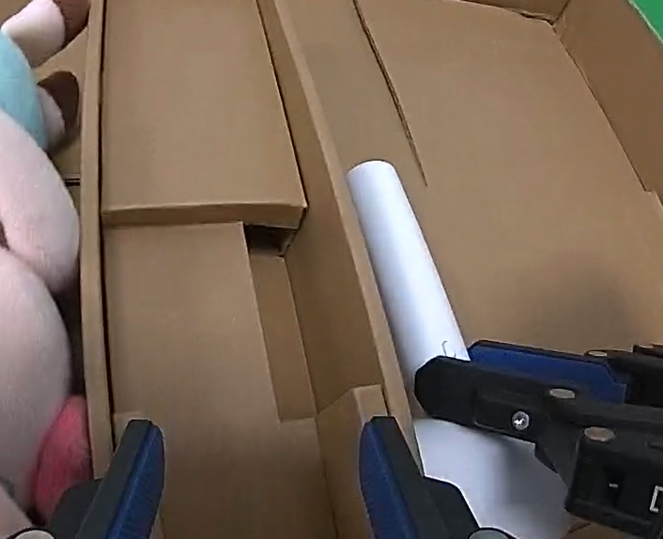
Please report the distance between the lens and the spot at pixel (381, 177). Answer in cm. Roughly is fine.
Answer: Depth: 22 cm.
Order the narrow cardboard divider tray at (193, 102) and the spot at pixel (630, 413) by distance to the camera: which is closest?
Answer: The spot at pixel (630, 413) is closest.
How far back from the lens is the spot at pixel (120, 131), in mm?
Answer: Its depth is about 187 mm.
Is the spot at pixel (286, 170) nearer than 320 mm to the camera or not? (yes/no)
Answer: Yes.
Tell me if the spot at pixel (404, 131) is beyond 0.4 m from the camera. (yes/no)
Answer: No.
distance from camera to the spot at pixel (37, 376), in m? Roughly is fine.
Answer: Its depth is about 0.11 m.
